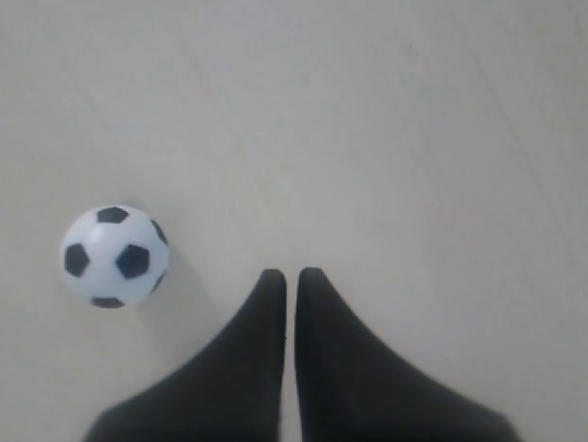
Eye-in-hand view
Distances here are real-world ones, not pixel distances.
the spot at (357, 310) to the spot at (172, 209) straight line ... 7.9 cm.
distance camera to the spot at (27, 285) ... 19.3 cm.
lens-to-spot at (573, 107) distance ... 14.1 cm.
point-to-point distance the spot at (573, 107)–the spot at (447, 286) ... 7.1 cm.
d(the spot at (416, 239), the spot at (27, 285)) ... 15.6 cm.
